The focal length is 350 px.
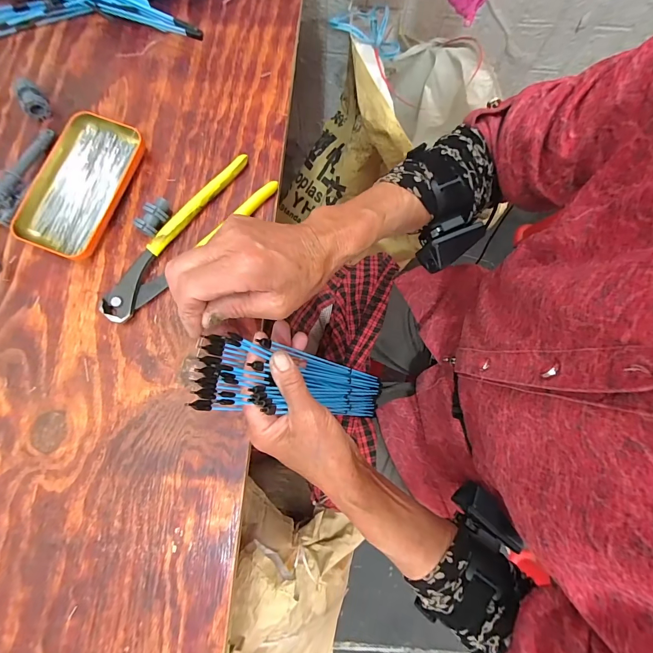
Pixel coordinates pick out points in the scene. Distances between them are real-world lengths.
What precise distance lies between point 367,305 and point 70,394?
388mm

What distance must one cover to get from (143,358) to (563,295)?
34.3 centimetres

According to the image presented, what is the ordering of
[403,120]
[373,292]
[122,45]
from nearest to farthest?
[122,45] → [373,292] → [403,120]

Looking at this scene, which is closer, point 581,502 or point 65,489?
point 581,502

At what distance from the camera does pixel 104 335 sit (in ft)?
1.098

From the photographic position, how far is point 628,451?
0.552 feet

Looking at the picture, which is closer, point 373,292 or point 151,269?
point 151,269

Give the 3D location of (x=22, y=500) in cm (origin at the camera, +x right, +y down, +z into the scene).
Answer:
(-27.0, 15.4, 31.1)

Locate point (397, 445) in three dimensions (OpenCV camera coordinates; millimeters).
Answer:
(101, 170, 504)

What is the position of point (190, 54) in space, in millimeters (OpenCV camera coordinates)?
(-155, -308, 394)

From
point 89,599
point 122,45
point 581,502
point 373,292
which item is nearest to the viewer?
point 581,502

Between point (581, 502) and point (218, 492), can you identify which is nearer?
point (581, 502)

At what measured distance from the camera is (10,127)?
374mm

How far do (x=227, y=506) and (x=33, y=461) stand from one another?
18.0 centimetres

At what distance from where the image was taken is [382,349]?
586mm

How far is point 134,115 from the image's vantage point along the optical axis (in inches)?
14.77

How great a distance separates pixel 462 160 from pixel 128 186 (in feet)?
1.077

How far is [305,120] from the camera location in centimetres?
100.3

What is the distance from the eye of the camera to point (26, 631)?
0.962ft

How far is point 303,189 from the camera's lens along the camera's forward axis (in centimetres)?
82.6

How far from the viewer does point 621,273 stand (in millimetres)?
186

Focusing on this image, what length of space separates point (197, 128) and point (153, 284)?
17.8cm

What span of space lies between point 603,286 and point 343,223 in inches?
7.04
